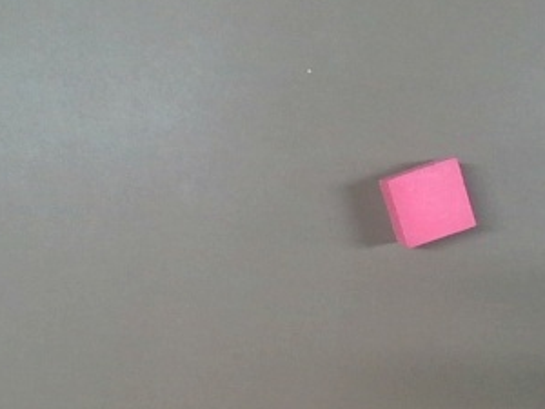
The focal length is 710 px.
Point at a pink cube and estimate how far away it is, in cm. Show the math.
Pixel: (426, 197)
Opposite edges: (391, 215), (465, 191)
Apparent span = sqrt((465 - 391)^2 + (215 - 191)^2) = 78 px
Real span: about 6.3 cm
Depth = focal length * real span / apparent span = 710 * 6.3 / 78 = 57.3 cm
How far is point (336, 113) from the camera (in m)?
0.624
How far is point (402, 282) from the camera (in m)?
0.645
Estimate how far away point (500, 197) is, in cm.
63.0
